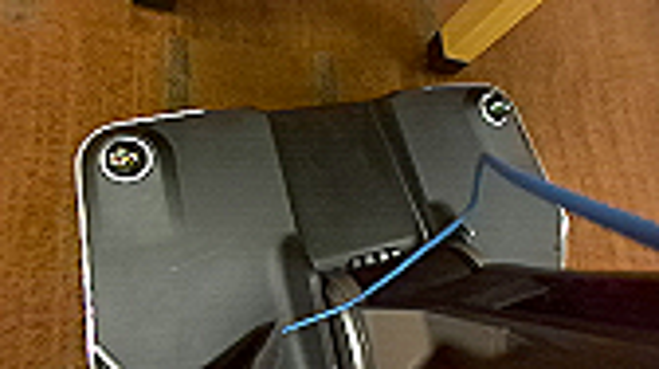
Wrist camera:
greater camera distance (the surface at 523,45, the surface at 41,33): The surface at 523,45
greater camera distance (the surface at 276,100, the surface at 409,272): The surface at 276,100
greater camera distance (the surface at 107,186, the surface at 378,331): The surface at 107,186
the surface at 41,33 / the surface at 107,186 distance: 494mm
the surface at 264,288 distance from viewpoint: 406mm
